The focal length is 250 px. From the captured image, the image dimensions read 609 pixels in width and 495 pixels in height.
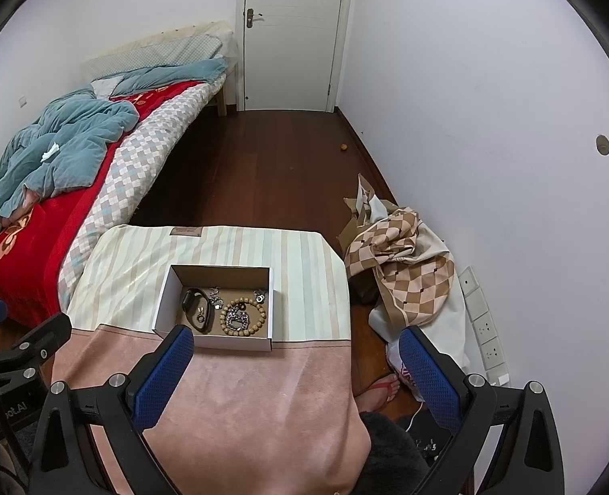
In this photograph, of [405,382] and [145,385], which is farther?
[405,382]

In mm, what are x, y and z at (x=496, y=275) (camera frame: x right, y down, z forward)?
(578, 76, 577)

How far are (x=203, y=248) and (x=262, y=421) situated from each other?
343 millimetres

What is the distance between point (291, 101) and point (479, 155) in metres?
1.92

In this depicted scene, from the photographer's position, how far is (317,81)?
6.255 ft

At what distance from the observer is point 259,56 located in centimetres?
163.8

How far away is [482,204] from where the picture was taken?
631mm

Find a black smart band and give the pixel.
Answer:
[196, 308]

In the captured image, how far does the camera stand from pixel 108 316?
34.2 cm

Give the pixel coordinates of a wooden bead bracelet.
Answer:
(245, 316)

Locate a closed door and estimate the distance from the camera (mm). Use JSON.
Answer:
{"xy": [290, 43], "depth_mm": 1578}

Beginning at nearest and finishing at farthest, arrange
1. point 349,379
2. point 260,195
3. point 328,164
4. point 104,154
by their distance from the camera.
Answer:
point 349,379, point 104,154, point 260,195, point 328,164

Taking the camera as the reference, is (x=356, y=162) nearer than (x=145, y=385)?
No

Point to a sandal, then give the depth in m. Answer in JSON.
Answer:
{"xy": [383, 385], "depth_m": 0.663}

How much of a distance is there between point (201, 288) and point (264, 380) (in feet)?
0.66

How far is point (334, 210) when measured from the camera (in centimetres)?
127.0

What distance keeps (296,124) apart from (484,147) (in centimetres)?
161.8

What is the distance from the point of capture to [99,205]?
50.4 cm

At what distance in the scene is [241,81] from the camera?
1819 mm

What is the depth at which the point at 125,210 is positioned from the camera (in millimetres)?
561

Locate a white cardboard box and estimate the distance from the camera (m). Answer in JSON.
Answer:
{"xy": [161, 304], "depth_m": 0.328}

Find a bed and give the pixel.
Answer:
(57, 163)

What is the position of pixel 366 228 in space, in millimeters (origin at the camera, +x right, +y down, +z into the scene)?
(222, -68, 862)
